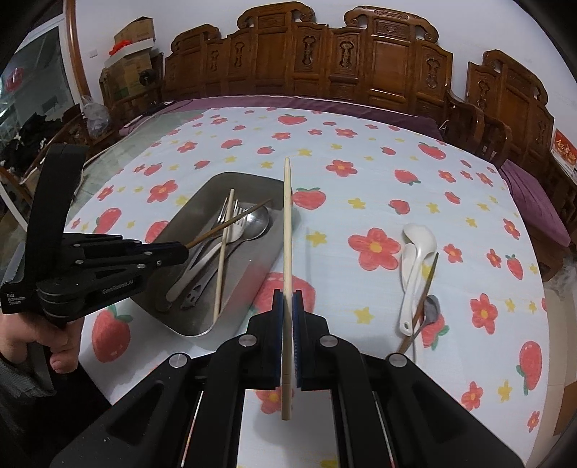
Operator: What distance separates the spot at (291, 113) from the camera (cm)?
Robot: 58.2 cm.
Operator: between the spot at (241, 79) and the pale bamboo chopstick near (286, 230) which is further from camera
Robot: The spot at (241, 79).
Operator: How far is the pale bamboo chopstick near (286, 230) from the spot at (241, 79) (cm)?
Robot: 151.5 cm.
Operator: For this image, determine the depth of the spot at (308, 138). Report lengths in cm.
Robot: 46.3 cm.
